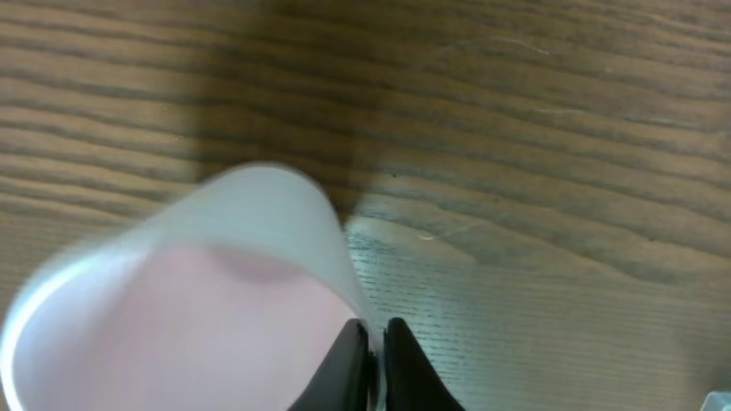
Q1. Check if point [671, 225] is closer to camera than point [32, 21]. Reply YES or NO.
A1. NO

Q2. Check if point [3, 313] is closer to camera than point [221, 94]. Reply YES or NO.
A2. NO

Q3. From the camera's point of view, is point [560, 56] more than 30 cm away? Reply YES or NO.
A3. NO

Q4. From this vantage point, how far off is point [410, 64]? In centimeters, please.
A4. about 14.1 cm

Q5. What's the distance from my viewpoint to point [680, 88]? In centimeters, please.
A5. about 14.7 cm

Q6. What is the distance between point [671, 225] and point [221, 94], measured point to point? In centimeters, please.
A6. about 20.1 cm

